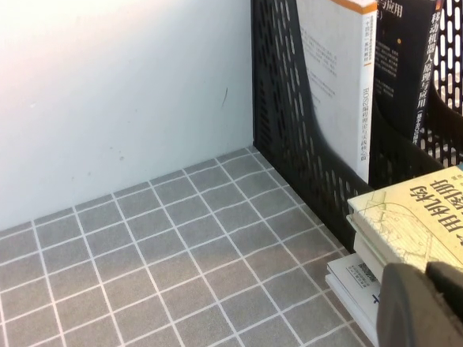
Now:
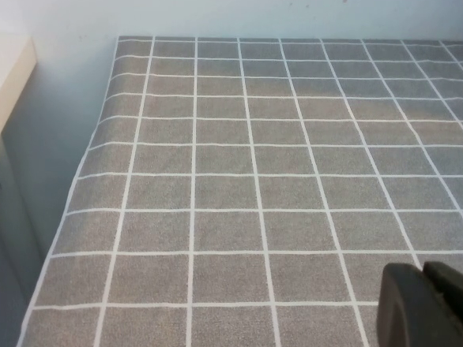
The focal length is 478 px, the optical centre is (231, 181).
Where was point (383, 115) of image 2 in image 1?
[182, 275]
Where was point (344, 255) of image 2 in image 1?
out of view
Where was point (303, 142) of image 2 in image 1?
[118, 342]
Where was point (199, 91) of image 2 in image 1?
[6, 314]
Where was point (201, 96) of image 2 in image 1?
[10, 320]
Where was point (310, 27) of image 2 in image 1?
[99, 187]
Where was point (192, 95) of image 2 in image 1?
[0, 322]
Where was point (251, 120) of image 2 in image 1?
[64, 333]
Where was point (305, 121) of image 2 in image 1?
[115, 314]
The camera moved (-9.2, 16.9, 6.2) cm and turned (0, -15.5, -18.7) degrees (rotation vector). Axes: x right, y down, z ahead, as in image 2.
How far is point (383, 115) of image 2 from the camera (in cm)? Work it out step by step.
Same point in image 1: (182, 275)
Lens distortion: small
Corrected for the turn = (182, 275) rotated by (0, 15.5, 18.7) degrees = (282, 275)
Shift in y = 275 - 115 = 160 px
Pixels from centre = 275 - 181 = 94 px
Depth = (focal length · move down - pixels from centre · move ahead) / shift = (478 · 16.9 - 94 · 6.2) / 160 = (8078.2 - 582.8) / 160 = 7495.4 / 160 = 46.8 cm
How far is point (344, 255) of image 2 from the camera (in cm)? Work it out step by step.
Same point in image 1: out of view, so can't triangulate
Estimated depth ≈ 32.8 cm
